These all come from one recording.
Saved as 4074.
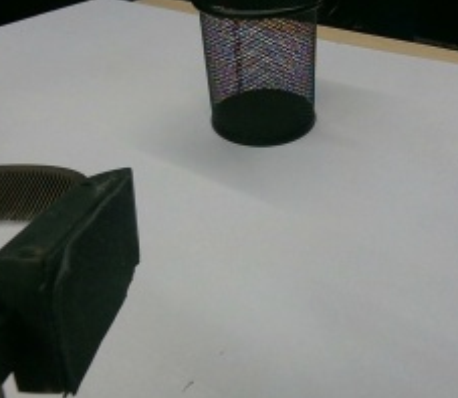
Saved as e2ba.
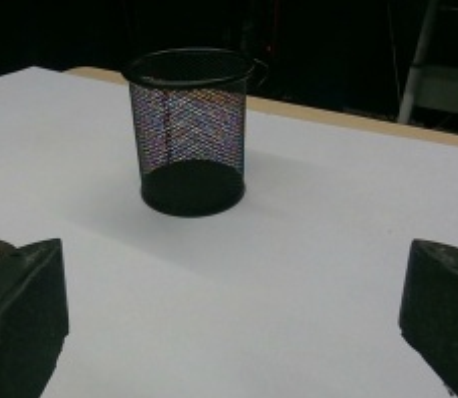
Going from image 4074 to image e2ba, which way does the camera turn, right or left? Right.
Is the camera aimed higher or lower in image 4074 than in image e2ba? Lower.
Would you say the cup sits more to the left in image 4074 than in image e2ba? No.
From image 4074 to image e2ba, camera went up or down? Up.
